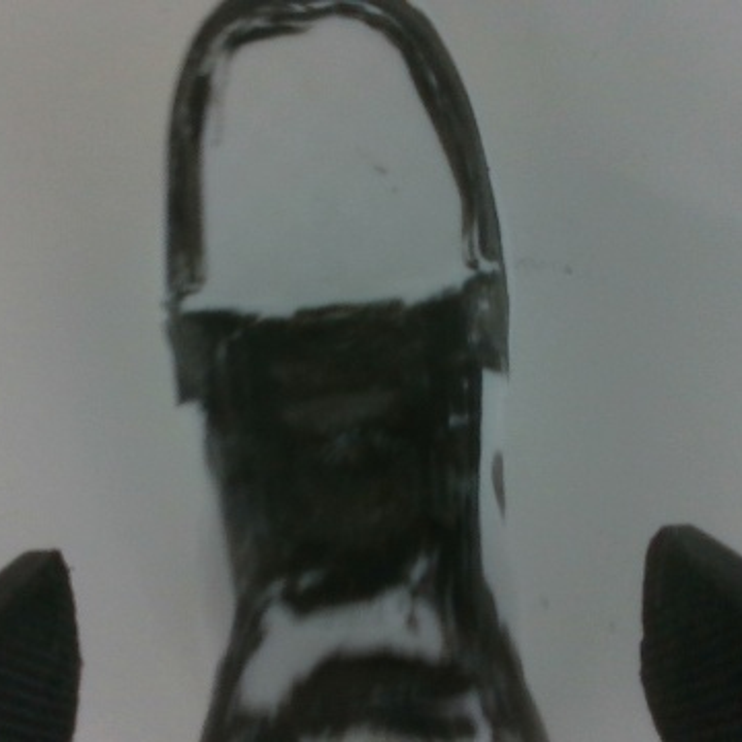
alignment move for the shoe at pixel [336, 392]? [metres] 0.004 m left / 0.023 m up.
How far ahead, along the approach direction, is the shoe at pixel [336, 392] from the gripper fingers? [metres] 0.019 m.
